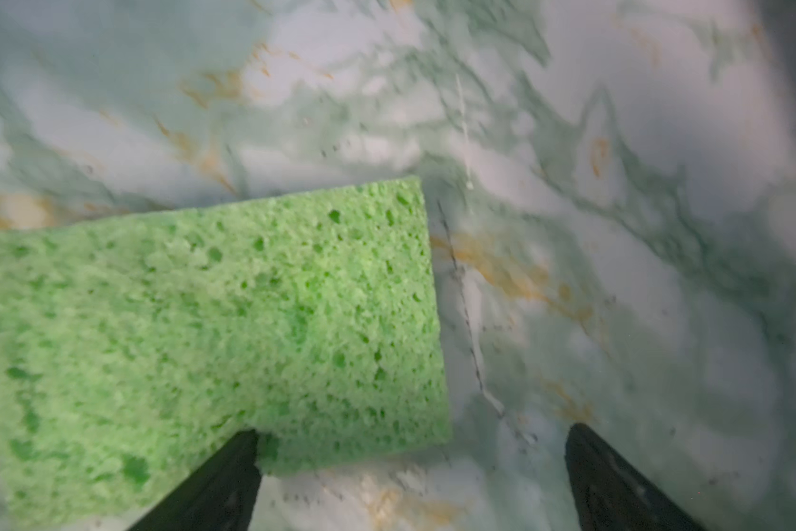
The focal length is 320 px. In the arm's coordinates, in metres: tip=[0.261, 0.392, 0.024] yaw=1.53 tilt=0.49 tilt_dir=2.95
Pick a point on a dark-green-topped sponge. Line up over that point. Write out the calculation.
Dark-green-topped sponge: pixel (148, 334)
Where the gripper would land: (409, 441)
Error right in the image ≈ -0.066 m
Error up in the image ≈ 0.033 m
Image right, in the arm's axes = (cos(yaw), sin(yaw)) = (cos(1.53), sin(1.53)) = (0.041, 0.999)
Image up, in the arm's axes = (-sin(yaw), cos(yaw)) = (-0.999, 0.041)
Move = error right · image right + error up · image up = -0.066 · (0.041, 0.999) + 0.033 · (-0.999, 0.041) = (-0.036, -0.065) m
Target = tip + move = (0.261, 0.392) + (-0.036, -0.065) = (0.225, 0.327) m
Distance to move = √((-0.036)² + (-0.065)²) = 0.074 m
Already lined up (within 0.02 m)? 0.074 ≥ 0.02, so no
